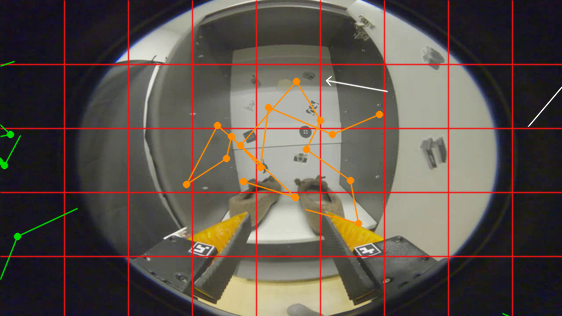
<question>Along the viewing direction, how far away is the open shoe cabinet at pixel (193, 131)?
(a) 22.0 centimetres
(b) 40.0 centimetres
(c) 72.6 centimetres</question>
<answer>(a) 22.0 centimetres</answer>
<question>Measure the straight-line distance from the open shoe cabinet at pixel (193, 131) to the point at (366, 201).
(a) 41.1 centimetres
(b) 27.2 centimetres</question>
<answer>(a) 41.1 centimetres</answer>
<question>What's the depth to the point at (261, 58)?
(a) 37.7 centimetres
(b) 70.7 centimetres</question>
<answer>(a) 37.7 centimetres</answer>
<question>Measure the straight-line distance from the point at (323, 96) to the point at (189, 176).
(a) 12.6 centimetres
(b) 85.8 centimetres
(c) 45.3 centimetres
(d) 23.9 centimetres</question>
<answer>(c) 45.3 centimetres</answer>
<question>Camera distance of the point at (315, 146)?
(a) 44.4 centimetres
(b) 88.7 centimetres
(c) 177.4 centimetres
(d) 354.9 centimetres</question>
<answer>(a) 44.4 centimetres</answer>
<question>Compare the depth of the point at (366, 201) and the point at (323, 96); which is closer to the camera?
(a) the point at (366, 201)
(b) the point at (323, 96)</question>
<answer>(a) the point at (366, 201)</answer>
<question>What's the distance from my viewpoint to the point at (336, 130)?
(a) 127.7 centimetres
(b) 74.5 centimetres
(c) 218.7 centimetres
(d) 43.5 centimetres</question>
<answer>(d) 43.5 centimetres</answer>
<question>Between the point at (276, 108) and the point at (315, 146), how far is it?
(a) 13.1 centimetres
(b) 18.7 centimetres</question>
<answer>(b) 18.7 centimetres</answer>
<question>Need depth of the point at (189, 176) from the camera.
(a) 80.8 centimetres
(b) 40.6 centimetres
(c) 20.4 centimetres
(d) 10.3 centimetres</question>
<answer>(c) 20.4 centimetres</answer>
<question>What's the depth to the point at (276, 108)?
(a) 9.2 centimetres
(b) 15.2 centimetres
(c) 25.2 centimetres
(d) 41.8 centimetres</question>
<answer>(d) 41.8 centimetres</answer>
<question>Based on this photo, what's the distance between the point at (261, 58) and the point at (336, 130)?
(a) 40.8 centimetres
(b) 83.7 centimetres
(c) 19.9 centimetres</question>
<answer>(a) 40.8 centimetres</answer>
